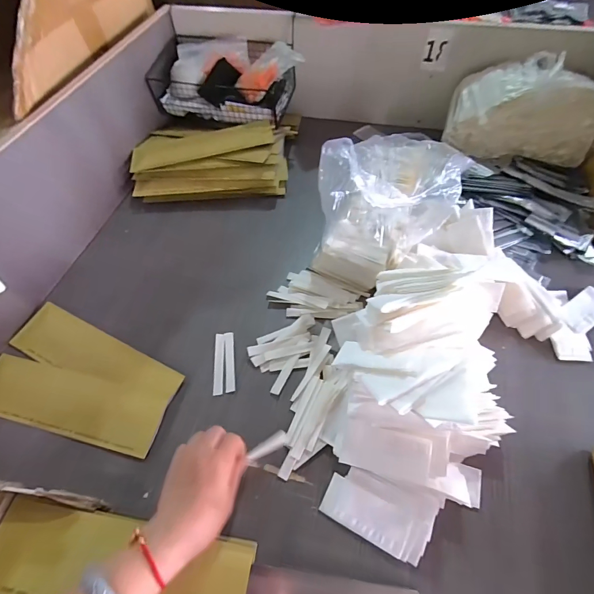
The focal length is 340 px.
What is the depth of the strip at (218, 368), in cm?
49.4
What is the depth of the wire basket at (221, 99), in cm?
72.1
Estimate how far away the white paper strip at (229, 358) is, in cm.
49.7
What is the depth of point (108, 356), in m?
0.493
